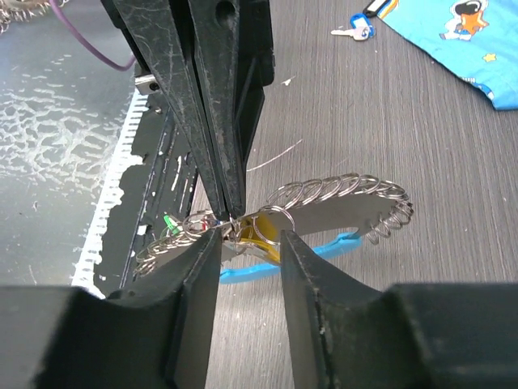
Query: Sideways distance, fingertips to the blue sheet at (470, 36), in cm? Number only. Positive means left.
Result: -27.8
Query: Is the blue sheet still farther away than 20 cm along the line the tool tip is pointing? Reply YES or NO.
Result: YES
